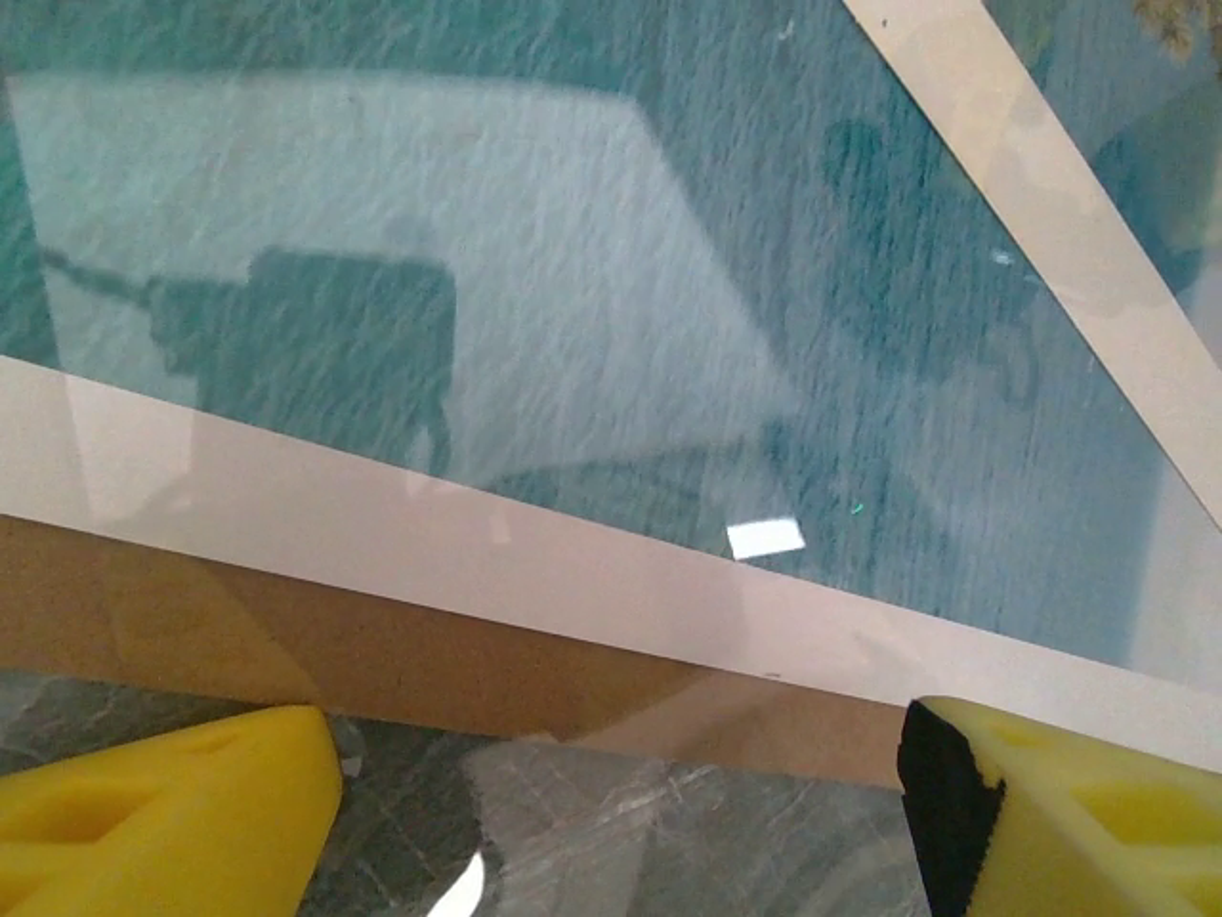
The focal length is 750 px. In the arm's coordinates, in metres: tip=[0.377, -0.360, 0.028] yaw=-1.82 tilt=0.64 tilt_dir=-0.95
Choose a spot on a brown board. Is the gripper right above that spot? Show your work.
Brown board: pixel (191, 616)
Spot straight below the gripper: (575, 712)
Error right in the picture ≈ -0.047 m
Error up in the picture ≈ 0.018 m
Picture right, in the arm's axes = (cos(yaw), sin(yaw)) = (cos(-1.82), sin(-1.82)) = (-0.247, -0.969)
Picture up, in the arm's axes = (-sin(yaw), cos(yaw)) = (0.969, -0.247)
Move = error right × picture right + error up × picture up = -0.047 × (-0.247, -0.969) + 0.018 × (0.969, -0.247) = (0.029, 0.041) m
Target = tip + move = (0.377, -0.360) + (0.029, 0.041) = (0.406, -0.319) m
Distance to move = √(0.029² + 0.041²) = 0.050 m
Lined up (within 0.02 m)? 0.050 ≥ 0.02, so no
